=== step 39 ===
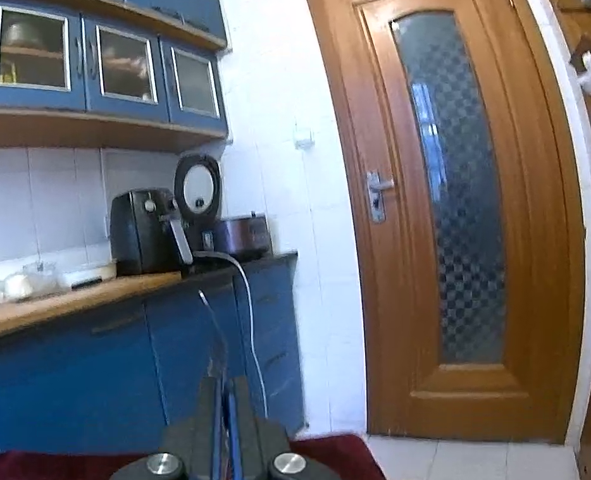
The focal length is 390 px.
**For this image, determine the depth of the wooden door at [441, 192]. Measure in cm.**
129 centimetres

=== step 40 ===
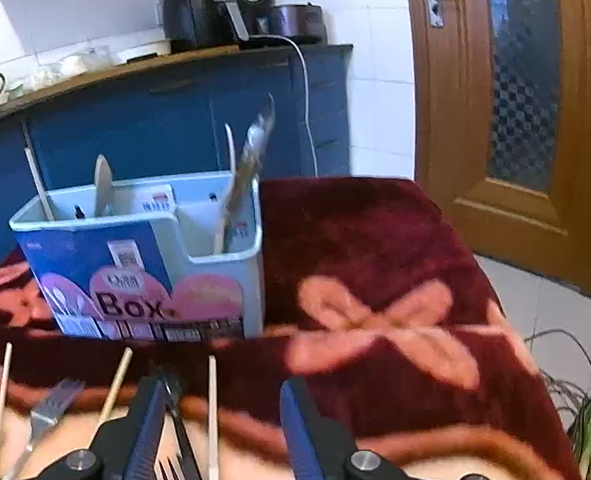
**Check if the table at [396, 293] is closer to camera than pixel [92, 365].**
no

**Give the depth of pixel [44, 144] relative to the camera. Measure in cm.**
61 centimetres

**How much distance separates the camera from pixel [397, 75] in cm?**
138 centimetres

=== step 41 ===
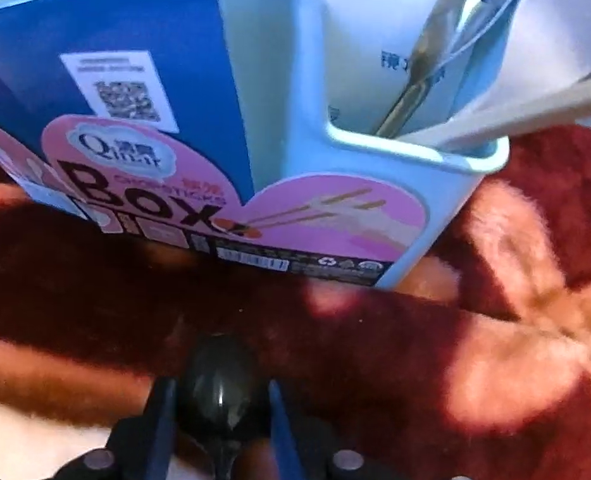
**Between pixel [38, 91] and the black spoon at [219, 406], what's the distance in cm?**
10 centimetres

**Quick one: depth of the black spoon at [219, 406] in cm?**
10 centimetres

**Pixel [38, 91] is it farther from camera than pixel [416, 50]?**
no

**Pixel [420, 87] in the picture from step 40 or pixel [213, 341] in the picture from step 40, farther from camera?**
pixel [420, 87] in the picture from step 40

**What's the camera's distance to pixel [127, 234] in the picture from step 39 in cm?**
117 centimetres

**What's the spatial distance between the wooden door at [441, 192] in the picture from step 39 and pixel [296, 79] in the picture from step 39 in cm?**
71 centimetres

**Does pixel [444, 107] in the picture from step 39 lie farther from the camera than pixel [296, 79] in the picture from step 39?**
no

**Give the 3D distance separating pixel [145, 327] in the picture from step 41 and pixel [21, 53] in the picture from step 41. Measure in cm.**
10 centimetres

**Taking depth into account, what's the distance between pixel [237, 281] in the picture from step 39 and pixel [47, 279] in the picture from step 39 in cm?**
60 centimetres

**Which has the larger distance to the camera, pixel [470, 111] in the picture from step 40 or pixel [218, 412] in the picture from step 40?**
pixel [470, 111] in the picture from step 40

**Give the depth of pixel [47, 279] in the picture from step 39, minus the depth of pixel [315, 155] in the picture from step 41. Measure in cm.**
84 centimetres

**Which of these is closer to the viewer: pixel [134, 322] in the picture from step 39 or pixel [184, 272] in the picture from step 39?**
pixel [134, 322] in the picture from step 39

